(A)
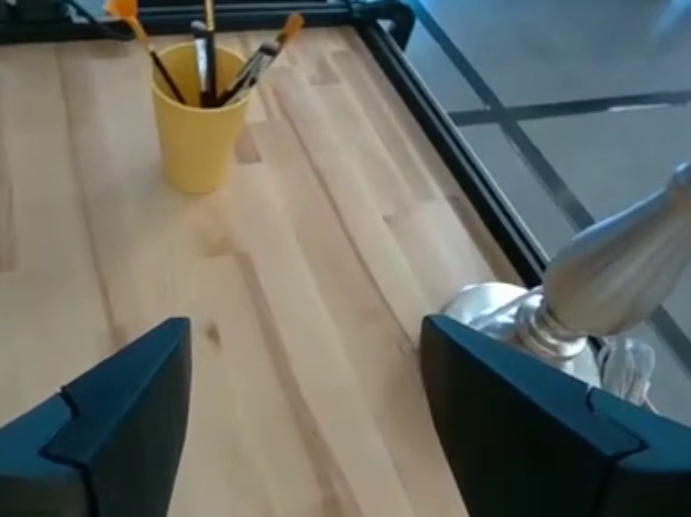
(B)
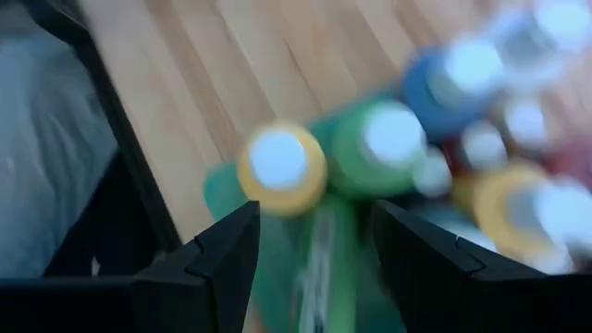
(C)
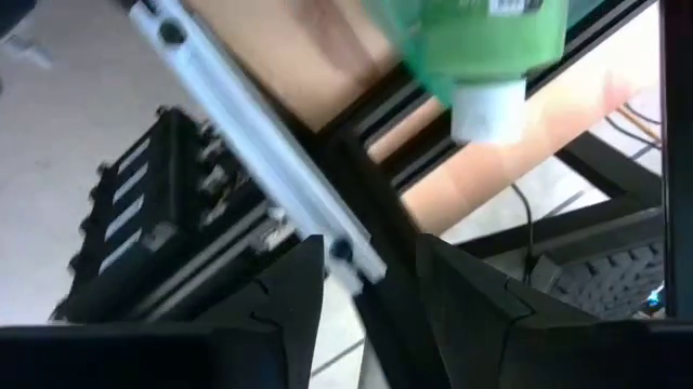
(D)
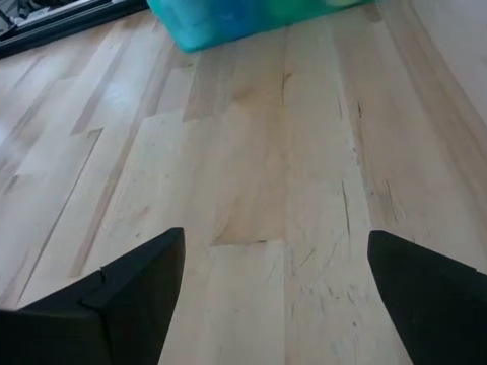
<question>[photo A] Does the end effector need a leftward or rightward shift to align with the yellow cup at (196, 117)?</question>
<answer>Left.</answer>
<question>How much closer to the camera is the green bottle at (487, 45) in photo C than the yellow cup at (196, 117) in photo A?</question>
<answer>31.1 centimetres.</answer>
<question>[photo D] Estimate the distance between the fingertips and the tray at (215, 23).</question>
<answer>28.8 centimetres.</answer>
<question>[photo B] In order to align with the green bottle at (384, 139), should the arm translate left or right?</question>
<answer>Right.</answer>
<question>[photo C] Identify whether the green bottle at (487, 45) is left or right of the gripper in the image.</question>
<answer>Right.</answer>
